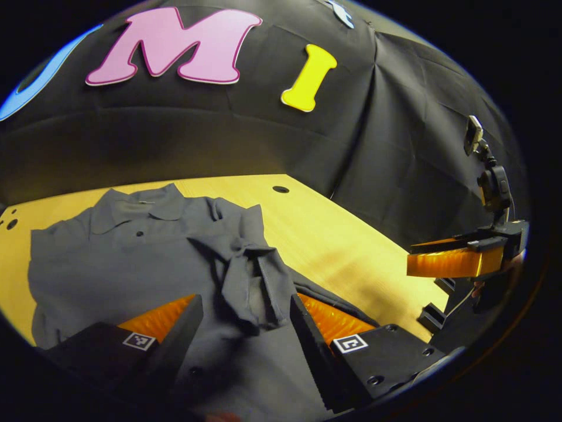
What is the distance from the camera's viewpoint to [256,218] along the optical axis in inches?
14.48

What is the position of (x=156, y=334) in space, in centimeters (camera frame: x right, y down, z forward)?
(-6.0, 7.3, 5.9)

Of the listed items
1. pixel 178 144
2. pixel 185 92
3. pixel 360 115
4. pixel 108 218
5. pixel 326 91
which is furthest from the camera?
pixel 360 115

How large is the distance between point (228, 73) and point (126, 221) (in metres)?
0.433

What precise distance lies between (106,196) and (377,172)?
92.6 centimetres

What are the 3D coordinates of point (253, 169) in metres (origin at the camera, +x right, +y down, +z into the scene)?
(-0.089, -0.159, 0.614)

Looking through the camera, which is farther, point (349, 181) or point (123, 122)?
point (349, 181)

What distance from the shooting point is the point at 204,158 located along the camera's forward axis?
0.473m

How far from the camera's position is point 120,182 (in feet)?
1.192

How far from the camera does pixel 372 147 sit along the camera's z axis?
660mm

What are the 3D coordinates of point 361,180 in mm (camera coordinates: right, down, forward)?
(348, -144, 741)

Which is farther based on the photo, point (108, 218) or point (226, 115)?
point (226, 115)

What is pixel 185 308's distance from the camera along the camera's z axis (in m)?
0.096

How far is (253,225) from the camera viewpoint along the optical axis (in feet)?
1.127

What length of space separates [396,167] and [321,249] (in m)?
0.623

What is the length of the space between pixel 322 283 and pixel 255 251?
0.466 feet

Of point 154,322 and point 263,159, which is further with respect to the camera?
point 263,159

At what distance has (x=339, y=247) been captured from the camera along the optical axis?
1.358 ft

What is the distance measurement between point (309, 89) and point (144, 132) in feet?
1.620

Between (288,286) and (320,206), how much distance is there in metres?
0.404

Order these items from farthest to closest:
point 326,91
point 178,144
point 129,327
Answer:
point 326,91
point 178,144
point 129,327

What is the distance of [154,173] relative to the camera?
0.411m

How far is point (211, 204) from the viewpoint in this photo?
359mm
